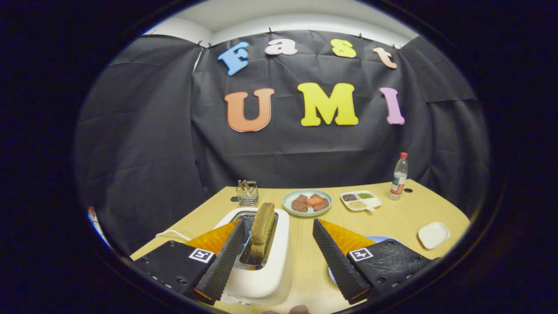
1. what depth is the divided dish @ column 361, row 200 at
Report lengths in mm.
approx. 491 mm
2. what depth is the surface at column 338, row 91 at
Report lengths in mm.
approx. 726 mm
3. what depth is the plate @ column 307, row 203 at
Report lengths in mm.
approx. 528 mm
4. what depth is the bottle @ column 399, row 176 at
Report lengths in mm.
approx. 430 mm
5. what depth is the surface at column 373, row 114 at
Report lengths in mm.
approx. 712 mm
